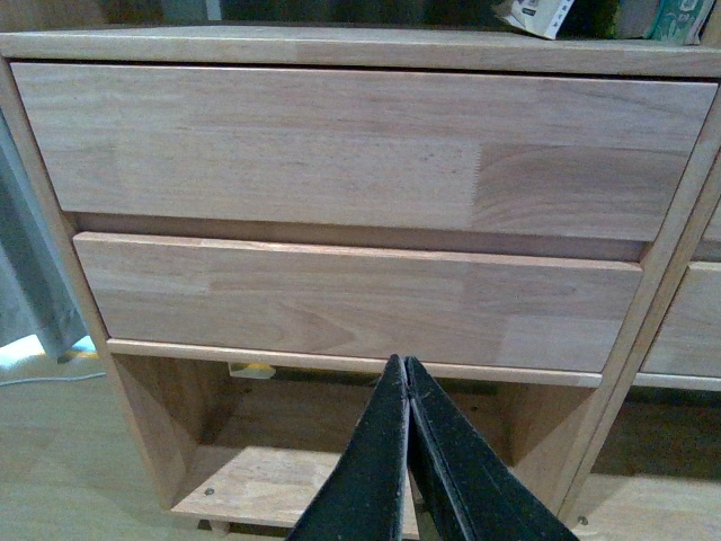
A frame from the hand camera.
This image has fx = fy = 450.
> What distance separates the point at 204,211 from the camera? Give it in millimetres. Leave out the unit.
409
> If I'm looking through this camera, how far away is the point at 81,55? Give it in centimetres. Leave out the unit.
34.6
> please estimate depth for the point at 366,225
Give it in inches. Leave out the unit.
15.9
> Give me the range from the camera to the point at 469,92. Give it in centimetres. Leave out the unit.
33.5
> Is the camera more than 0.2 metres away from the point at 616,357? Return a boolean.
True
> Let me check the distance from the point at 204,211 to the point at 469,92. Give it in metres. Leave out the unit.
0.248
